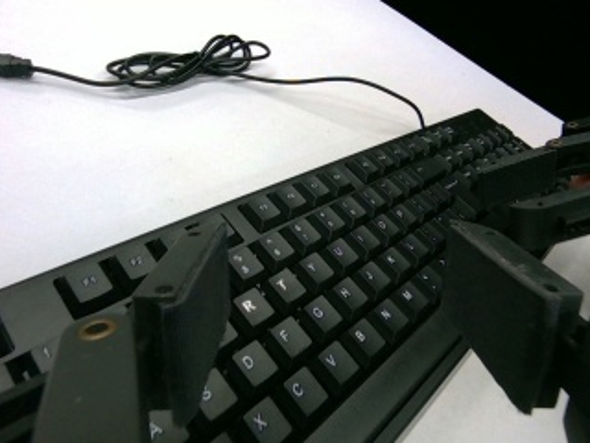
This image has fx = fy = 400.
Is the keyboard at (x=358, y=222) nearer the camera than the spot at pixel (x=474, y=237) is? -> Nope
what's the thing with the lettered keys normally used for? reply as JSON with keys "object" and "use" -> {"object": "keyboard", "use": "typing text and commands into a computer"}
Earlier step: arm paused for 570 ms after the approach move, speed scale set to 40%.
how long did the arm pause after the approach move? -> The arm paused for 570 ms.
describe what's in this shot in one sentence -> A black keyboard with a bundled cable sits on a white surface, with dark gripper fingers reaching in over the keys.
In this picture, how far from the camera is the spot at pixel (x=21, y=185)? -> Its depth is about 197 mm.
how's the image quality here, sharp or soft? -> It's a bit soft and grainy, though the larger key letters are still readable.
